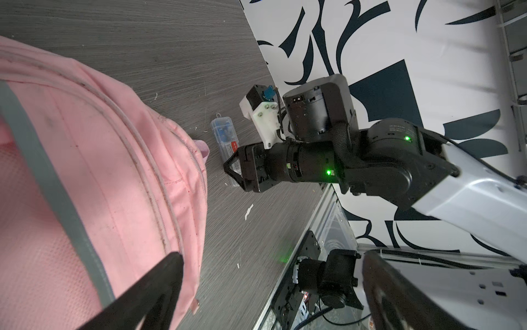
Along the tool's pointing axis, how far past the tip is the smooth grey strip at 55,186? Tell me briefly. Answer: 0.040 meters ahead.
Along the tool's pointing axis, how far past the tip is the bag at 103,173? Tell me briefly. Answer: 0.065 meters ahead.
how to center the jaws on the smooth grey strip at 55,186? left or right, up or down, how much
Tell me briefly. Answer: 0.139 meters left and 0.018 meters up in the gripper frame.
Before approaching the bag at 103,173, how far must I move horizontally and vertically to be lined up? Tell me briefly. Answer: 0.130 meters left and 0.012 meters up, roughly.
